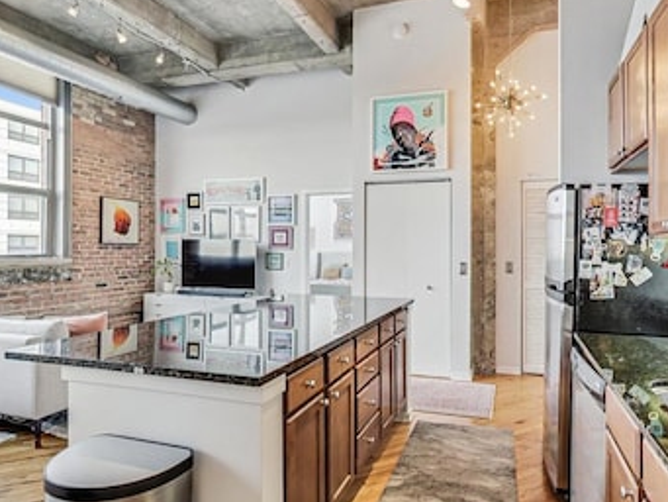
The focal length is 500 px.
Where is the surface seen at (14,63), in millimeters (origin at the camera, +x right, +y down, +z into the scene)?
(-3530, -2090, 5827)

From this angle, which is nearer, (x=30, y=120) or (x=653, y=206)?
(x=653, y=206)

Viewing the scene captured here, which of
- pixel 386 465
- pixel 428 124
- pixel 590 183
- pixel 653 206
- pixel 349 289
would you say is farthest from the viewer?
pixel 349 289

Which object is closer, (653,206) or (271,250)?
(653,206)

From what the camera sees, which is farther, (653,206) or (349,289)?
(349,289)

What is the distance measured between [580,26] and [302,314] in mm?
2365

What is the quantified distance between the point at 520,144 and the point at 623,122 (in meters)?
2.86

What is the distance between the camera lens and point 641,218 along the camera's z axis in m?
2.28

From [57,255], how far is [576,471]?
20.1 ft

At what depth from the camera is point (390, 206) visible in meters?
5.21

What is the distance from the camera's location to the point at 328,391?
2.14 m

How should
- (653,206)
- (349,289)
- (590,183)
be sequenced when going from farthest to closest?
(349,289) → (590,183) → (653,206)

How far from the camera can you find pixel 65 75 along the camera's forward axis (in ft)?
17.9

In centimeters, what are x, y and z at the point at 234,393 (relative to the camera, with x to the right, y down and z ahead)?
(-32, 46, 165)

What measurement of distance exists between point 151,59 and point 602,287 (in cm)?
594

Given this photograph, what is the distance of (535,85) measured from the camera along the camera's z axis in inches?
198

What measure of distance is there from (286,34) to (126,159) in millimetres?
2914

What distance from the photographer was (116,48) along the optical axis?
20.2 feet

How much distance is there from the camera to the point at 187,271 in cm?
687

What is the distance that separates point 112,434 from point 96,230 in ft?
17.7

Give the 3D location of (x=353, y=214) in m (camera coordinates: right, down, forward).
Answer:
(0.23, -0.39, 5.36)

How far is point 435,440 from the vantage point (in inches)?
132

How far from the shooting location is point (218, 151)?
7.02 meters
